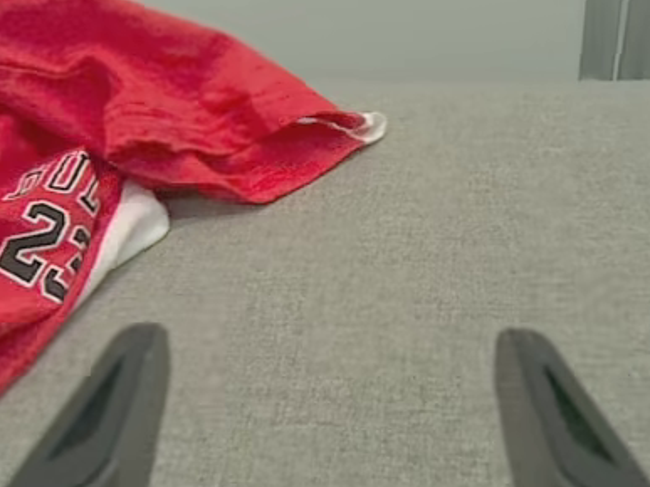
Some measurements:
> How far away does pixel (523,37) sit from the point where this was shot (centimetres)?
77.6 centimetres.
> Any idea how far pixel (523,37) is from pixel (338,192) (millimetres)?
486 millimetres.
